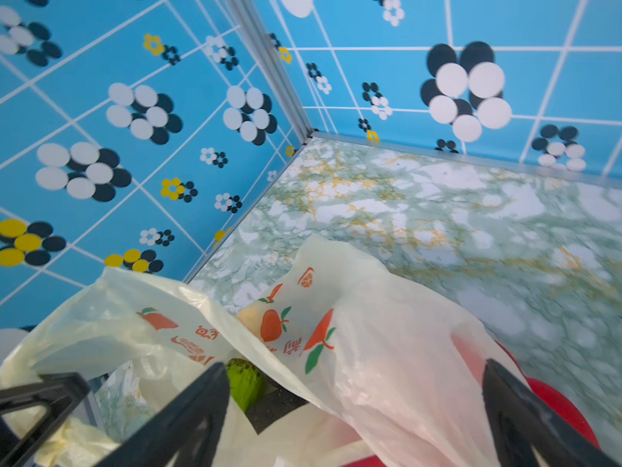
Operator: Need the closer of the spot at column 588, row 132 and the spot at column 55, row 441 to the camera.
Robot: The spot at column 55, row 441.
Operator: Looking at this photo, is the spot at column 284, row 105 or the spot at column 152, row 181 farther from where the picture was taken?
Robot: The spot at column 284, row 105.
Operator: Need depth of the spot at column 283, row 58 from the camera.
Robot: 653 mm.
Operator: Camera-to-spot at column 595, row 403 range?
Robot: 227 mm.
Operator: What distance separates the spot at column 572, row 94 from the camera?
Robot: 309 mm.
